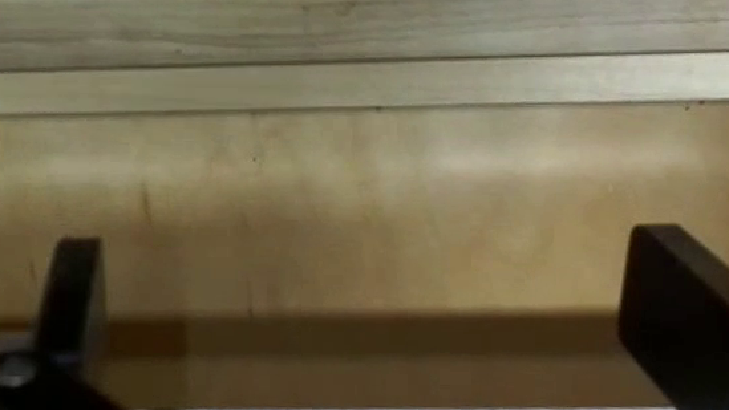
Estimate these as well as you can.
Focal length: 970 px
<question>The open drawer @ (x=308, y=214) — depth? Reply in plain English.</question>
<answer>It's roughly 32.0 cm from the lens.</answer>
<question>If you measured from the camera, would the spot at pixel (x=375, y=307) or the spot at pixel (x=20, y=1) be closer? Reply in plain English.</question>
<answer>The spot at pixel (x=20, y=1) is closest.</answer>
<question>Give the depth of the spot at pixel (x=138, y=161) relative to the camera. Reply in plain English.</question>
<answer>It's 30.8 cm away.</answer>
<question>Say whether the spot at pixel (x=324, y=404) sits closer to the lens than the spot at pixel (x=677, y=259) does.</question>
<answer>no</answer>
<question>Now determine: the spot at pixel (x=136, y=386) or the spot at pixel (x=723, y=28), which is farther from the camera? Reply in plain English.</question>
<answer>That's the spot at pixel (x=136, y=386).</answer>
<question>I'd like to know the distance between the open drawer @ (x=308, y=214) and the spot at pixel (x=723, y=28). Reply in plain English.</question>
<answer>It's about 14.7 cm.</answer>
